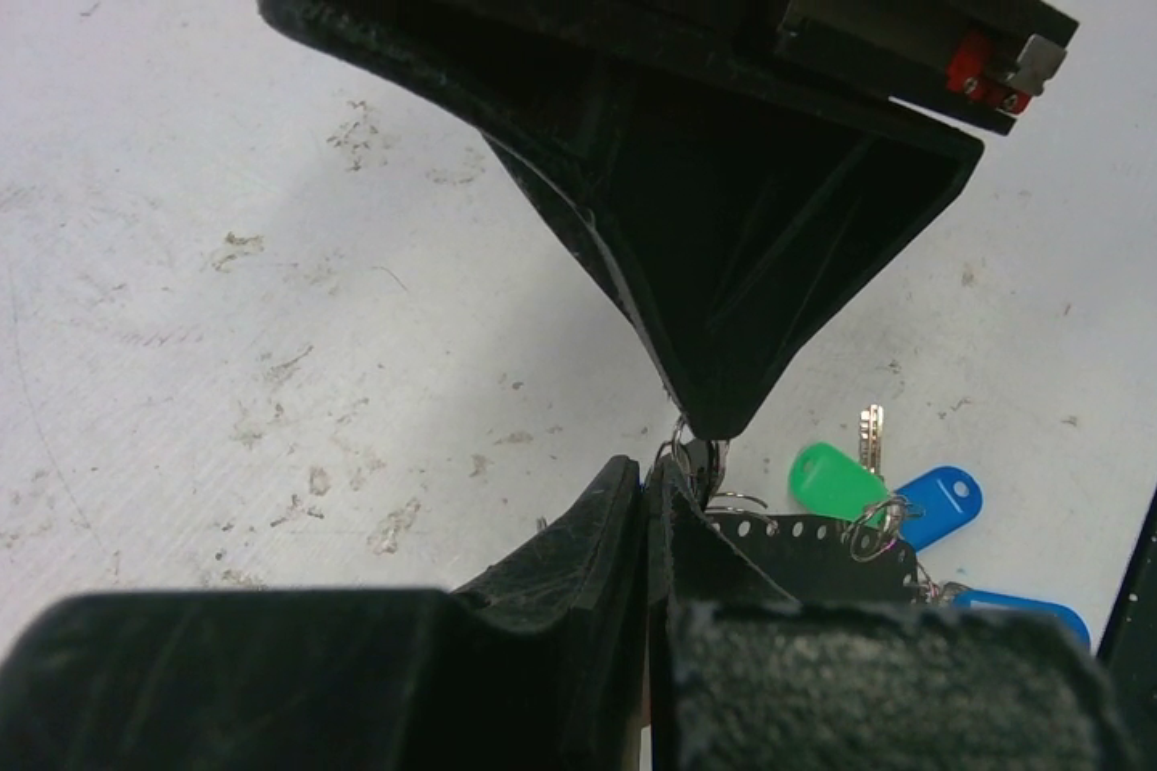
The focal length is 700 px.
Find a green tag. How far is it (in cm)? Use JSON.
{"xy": [833, 485], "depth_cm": 23.3}
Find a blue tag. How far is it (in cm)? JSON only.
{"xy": [942, 493], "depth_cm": 24.6}
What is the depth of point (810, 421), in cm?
26.0
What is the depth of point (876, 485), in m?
0.236
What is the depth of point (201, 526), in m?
0.234
